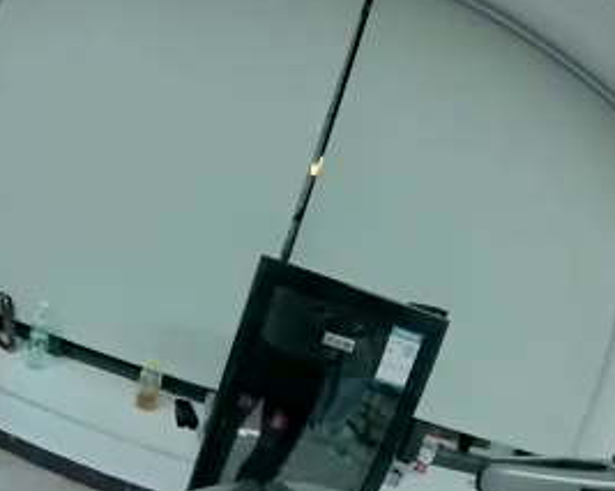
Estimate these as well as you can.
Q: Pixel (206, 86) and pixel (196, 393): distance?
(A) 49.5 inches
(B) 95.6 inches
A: A
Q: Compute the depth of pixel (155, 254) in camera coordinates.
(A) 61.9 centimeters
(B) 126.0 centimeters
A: B
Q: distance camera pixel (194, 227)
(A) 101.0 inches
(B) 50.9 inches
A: B
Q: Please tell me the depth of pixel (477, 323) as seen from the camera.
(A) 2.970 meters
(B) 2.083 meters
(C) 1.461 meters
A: C
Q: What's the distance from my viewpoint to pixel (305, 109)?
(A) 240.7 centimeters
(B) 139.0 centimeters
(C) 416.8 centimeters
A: B
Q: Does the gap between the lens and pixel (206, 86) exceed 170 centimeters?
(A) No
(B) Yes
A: A
